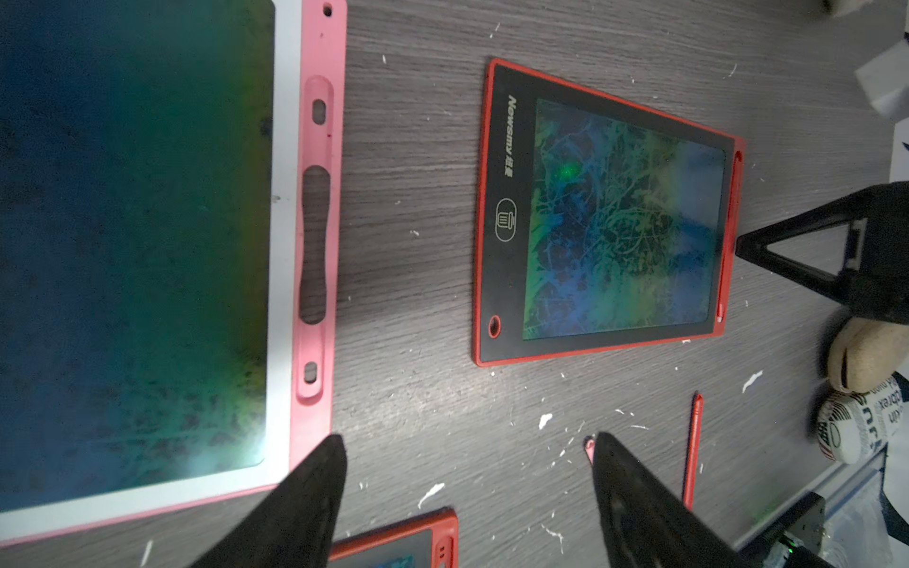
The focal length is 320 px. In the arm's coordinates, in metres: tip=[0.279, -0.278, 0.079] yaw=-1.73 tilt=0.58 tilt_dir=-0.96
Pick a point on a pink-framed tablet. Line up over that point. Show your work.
Pink-framed tablet: pixel (172, 111)
Spot straight below the gripper: (403, 379)
Offset right in the picture ≈ -0.079 m
Offset up in the picture ≈ 0.102 m
Picture right, in the arm's axes = (cos(yaw), sin(yaw)) = (cos(-1.73), sin(-1.73)) = (-0.159, -0.987)
Picture up, in the arm's axes = (-sin(yaw), cos(yaw)) = (0.987, -0.159)
Move = offset right * picture right + offset up * picture up = -0.079 * (-0.159, -0.987) + 0.102 * (0.987, -0.159) = (0.113, 0.062) m
New position = tip + move = (0.279, -0.278) + (0.113, 0.062) = (0.392, -0.216) m
Distance to move = sqrt(0.113^2 + 0.062^2) = 0.129 m
Already lined up (within 0.02 m)? 0.129 >= 0.02, so no
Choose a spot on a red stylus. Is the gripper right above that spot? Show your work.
Red stylus: pixel (699, 399)
Spot straight below the gripper: (403, 379)
Offset right in the picture ≈ 0.238 m
Offset up in the picture ≈ -0.053 m
Picture right, in the arm's axes = (cos(yaw), sin(yaw)) = (cos(-1.73), sin(-1.73)) = (-0.159, -0.987)
Picture up, in the arm's axes = (-sin(yaw), cos(yaw)) = (0.987, -0.159)
Move = offset right * picture right + offset up * picture up = 0.238 * (-0.159, -0.987) + (-0.053) * (0.987, -0.159) = (-0.090, -0.226) m
New position = tip + move = (0.279, -0.278) + (-0.090, -0.226) = (0.189, -0.504) m
Distance to move = sqrt((-0.090)^2 + (-0.226)^2) = 0.243 m
Lined up (within 0.02 m)? 0.243 >= 0.02, so no
